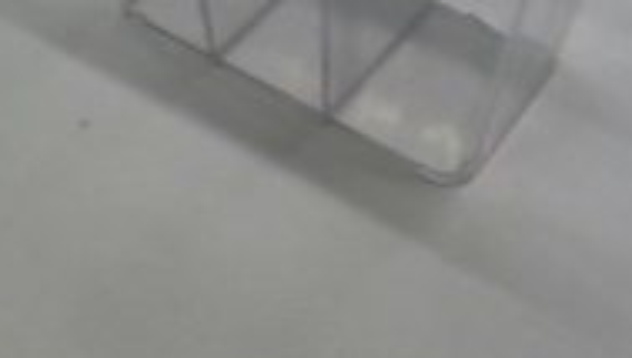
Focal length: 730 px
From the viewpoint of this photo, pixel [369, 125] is 21 cm away.
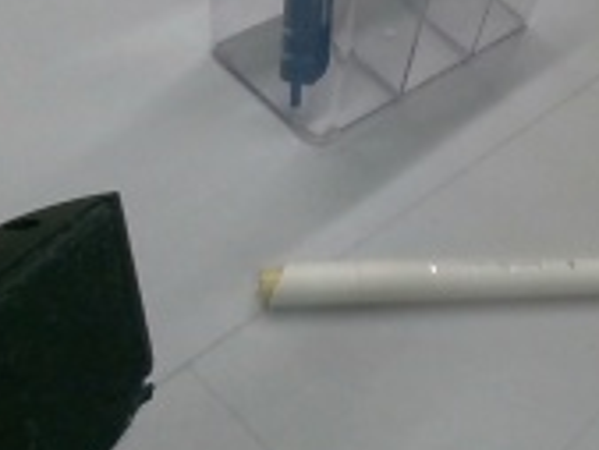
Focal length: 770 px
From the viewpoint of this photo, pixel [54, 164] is 26 cm away.
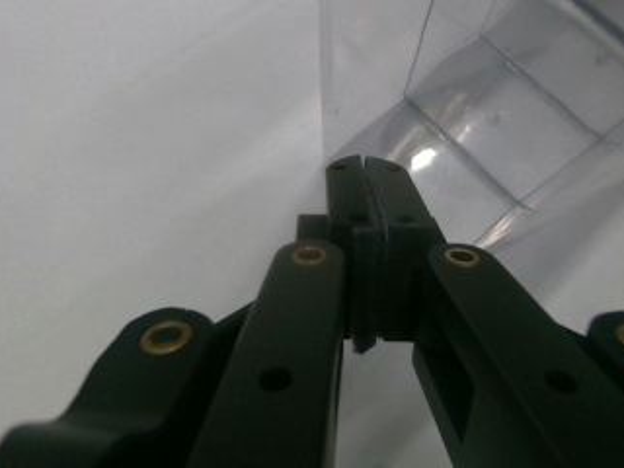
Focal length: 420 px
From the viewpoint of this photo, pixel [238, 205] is 14 cm away.
